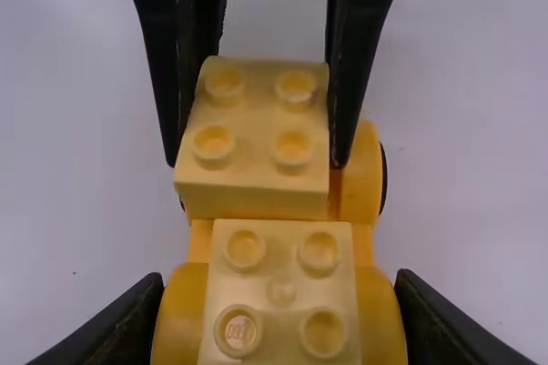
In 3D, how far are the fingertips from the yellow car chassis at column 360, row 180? 4 cm, roughly.
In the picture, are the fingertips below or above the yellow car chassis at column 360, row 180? In the picture, the fingertips are below the yellow car chassis at column 360, row 180.
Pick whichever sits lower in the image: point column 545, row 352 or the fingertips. Point column 545, row 352 is lower in the image.
